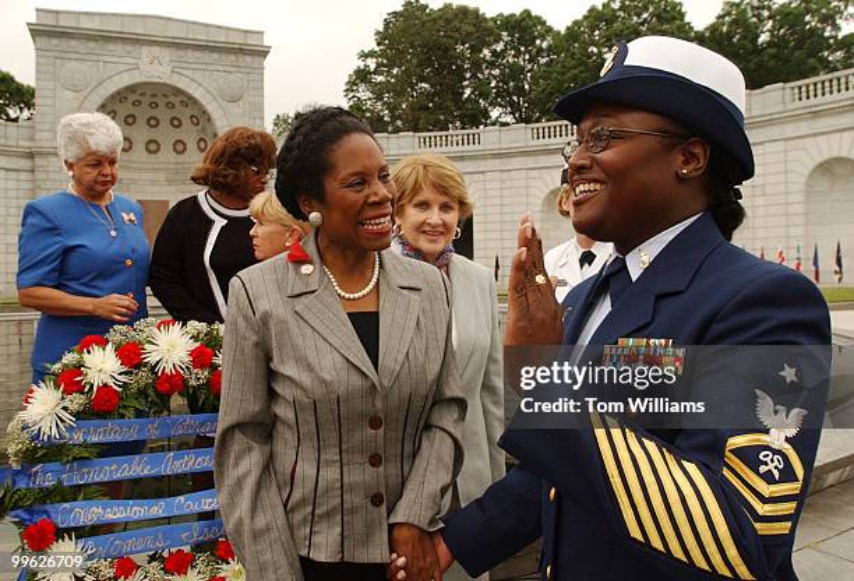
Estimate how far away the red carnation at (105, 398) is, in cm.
272.5
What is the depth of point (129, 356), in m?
2.859
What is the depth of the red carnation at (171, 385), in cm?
285.9
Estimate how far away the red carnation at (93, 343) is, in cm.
292.6
